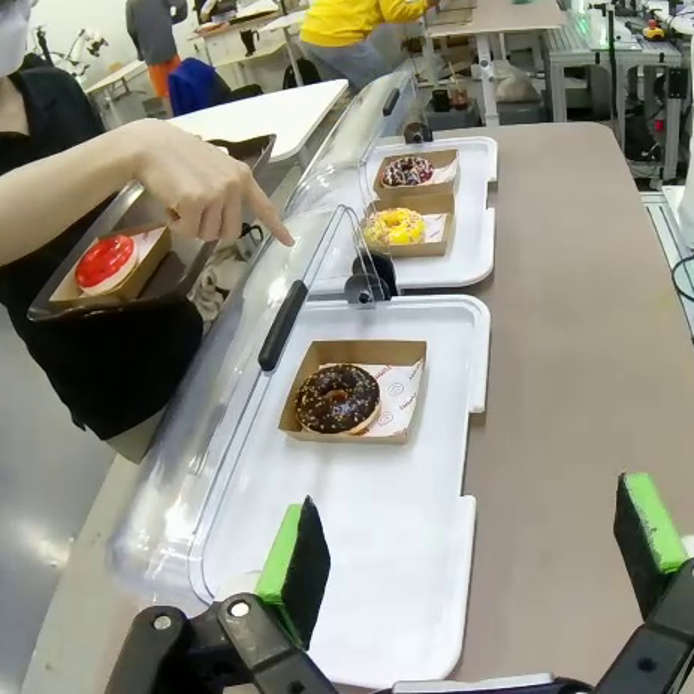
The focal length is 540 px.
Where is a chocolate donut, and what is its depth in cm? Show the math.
Position in the image: (338, 401)
Opposite edges: (296, 398), (379, 398)
Span in the image = 379 − 296 = 83 px
Physical span ≈ 9.0 cm
Depth = focal length × physical span / span in the image = 540 × 9.0 / 83 = 58.6 cm
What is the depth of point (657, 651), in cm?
6.9
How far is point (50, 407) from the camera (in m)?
1.986
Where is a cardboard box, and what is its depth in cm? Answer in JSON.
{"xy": [66, 293], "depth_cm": 56.2}
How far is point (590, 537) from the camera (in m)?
0.445
